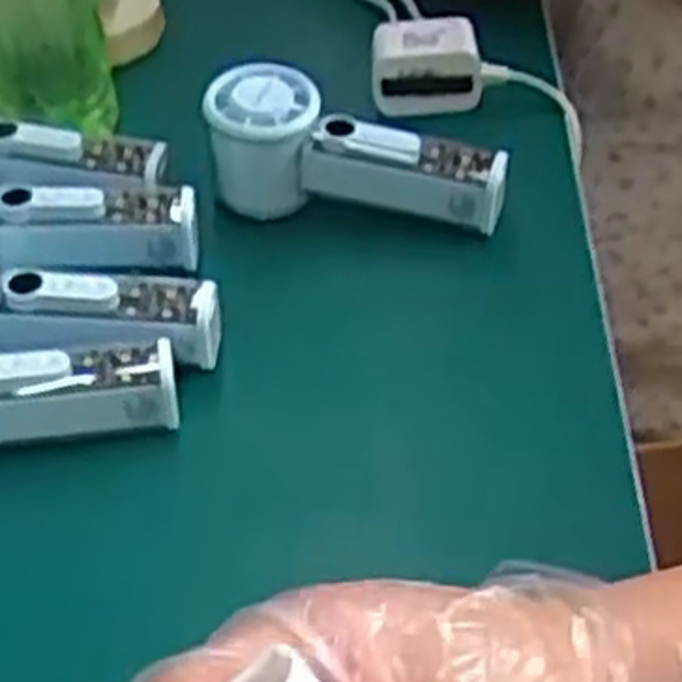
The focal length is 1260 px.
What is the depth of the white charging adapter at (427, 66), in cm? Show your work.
Opposite edges: (370, 66), (482, 66)
Actual span ≈ 6.4 cm
Span in pixels = 482 − 370 = 112 px
Depth = focal length × actual span ÷ span in pixels = 1260 × 6.4 ÷ 112 = 72.0 cm
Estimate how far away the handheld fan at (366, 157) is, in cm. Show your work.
Opposite edges: (209, 138), (510, 158)
Actual span ≈ 15.9 cm
Span in pixels = √((510 − 209)² + (158 − 138)²) = 302 px
Depth = focal length × actual span ÷ span in pixels = 1260 × 15.9 ÷ 302 = 66.3 cm
